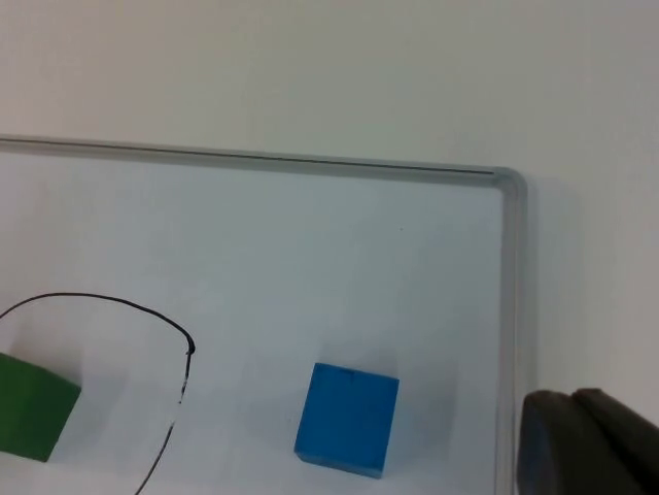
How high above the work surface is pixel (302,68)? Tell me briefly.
It's 0 mm up.
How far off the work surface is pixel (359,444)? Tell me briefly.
Its height is 52 mm.
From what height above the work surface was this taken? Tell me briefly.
The camera is at 396 mm.
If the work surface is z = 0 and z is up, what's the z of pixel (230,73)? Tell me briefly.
Its height is 0 mm.
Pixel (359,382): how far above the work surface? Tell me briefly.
It's 52 mm up.
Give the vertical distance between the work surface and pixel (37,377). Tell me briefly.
It's 49 mm up.
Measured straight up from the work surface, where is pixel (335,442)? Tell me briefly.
It's 52 mm up.
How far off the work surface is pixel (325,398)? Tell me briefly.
Its height is 53 mm.
